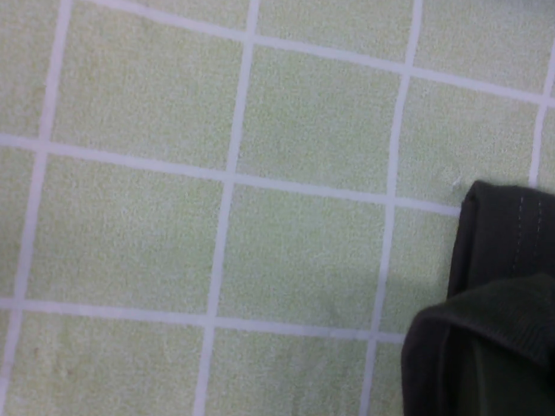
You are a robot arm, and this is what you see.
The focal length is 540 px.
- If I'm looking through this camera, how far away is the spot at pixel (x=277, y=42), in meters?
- Looks like 0.149 m.
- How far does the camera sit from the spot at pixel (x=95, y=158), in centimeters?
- I'd estimate 13.8 cm.
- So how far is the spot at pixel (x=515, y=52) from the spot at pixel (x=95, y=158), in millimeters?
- Best guess: 126 mm.
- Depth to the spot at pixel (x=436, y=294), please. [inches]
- Close to 6.1 in.
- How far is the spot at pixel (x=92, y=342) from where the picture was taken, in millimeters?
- It's roughly 136 mm from the lens.
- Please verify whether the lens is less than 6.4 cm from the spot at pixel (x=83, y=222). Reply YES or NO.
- NO
